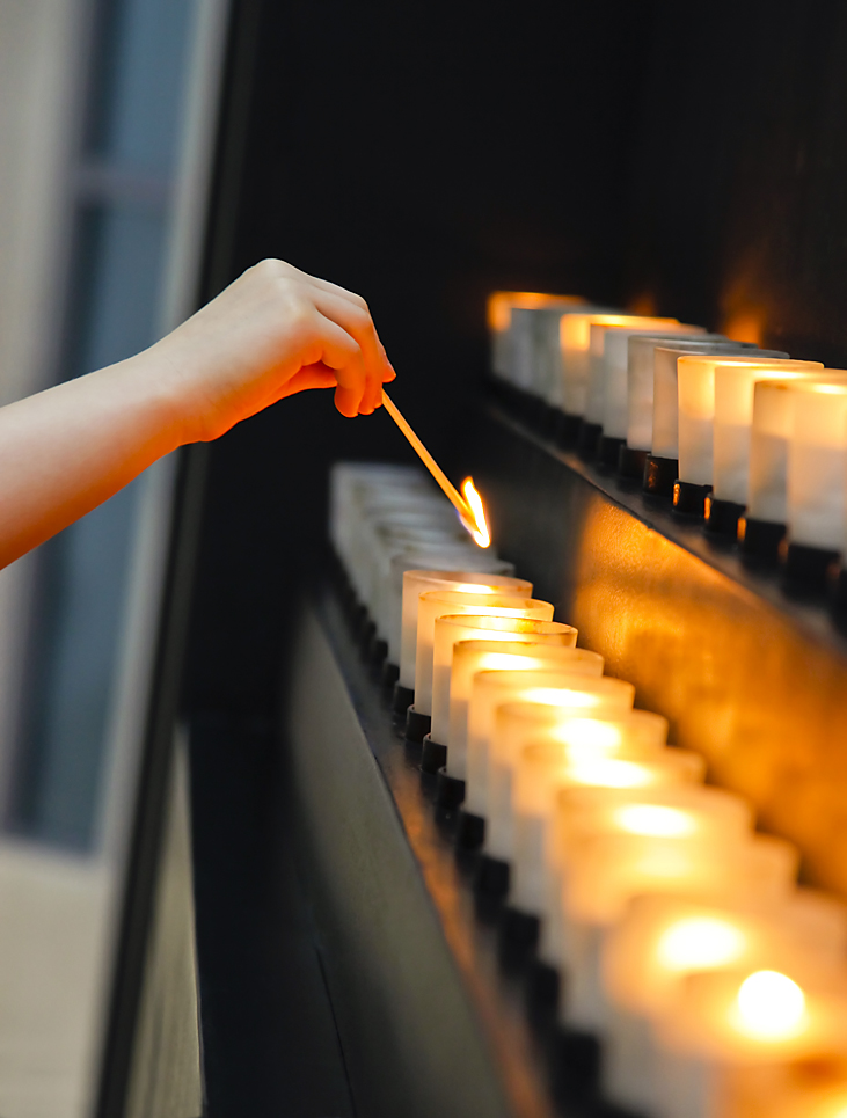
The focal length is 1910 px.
The range from the camera to the wooden match stick is 69.1 centimeters.
